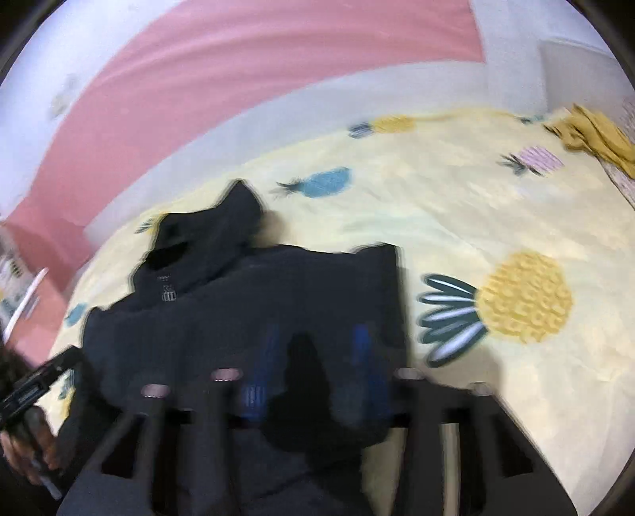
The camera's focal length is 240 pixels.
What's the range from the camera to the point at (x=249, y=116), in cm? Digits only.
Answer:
56.0
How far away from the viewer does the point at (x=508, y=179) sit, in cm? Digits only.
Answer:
31.5
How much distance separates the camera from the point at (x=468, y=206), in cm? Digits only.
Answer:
29.6
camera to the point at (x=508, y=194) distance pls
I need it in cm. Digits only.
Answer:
28.8
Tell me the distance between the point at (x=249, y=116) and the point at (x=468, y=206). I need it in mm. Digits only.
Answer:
578
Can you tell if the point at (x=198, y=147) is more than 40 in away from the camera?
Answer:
no
